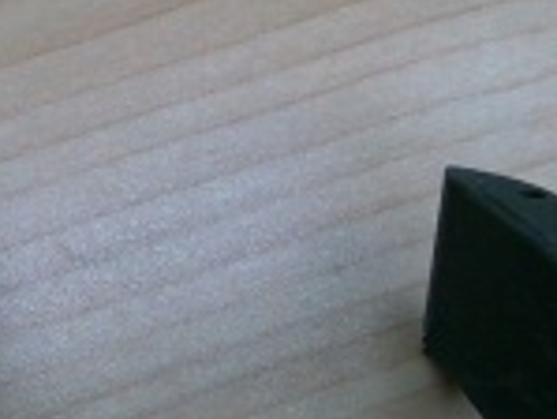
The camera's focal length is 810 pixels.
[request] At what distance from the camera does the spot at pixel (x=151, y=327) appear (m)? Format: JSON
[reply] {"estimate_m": 0.148}
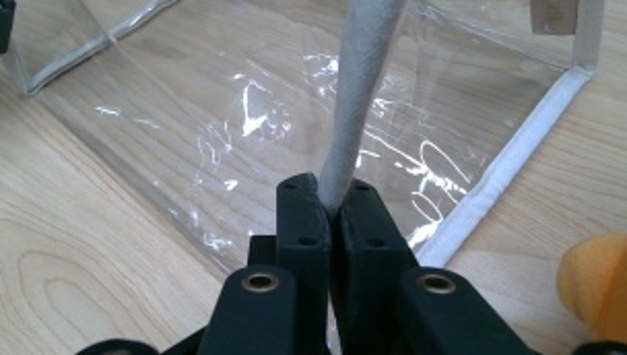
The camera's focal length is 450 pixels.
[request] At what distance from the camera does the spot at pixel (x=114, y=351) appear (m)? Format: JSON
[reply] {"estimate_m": 0.058}
